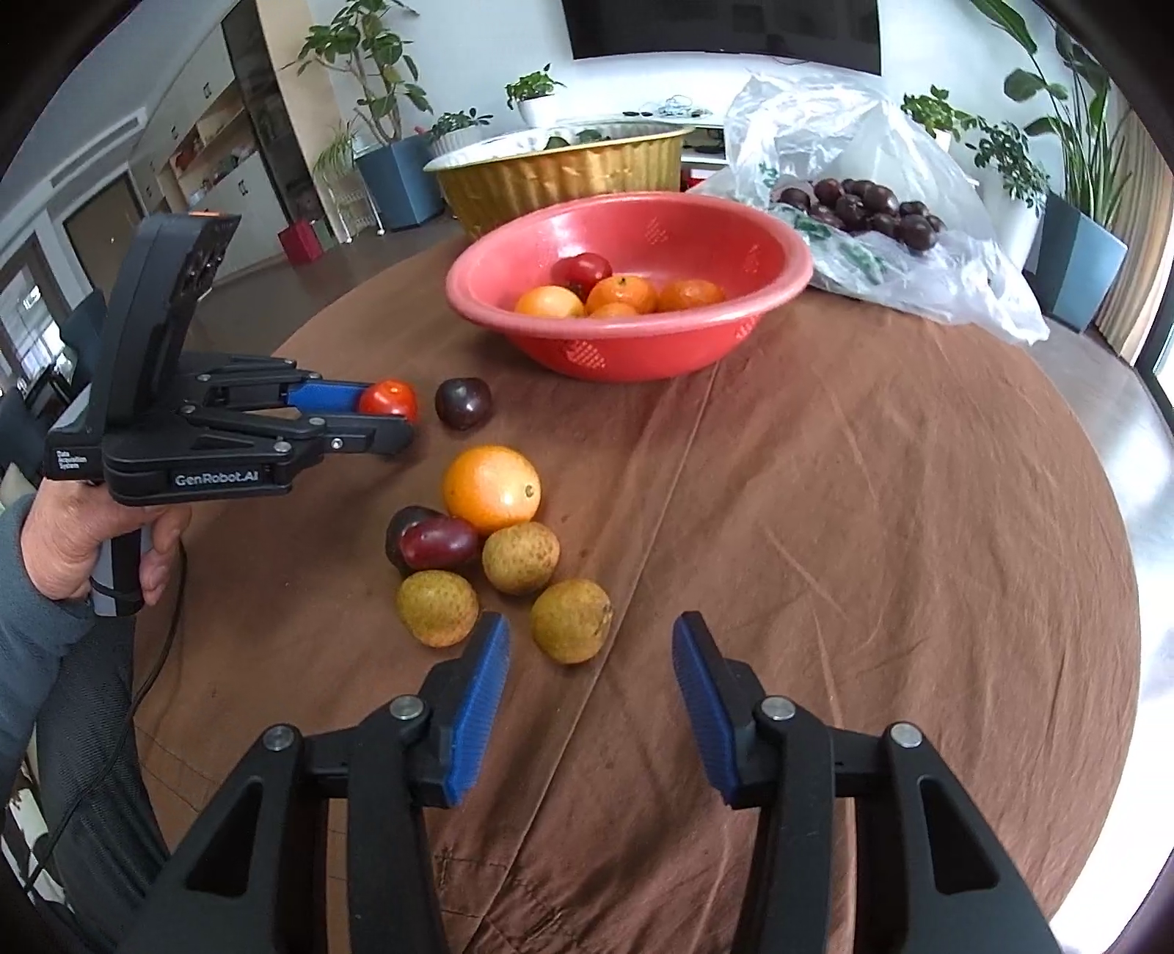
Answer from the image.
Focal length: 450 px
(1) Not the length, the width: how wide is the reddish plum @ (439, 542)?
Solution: Around 1.8cm.
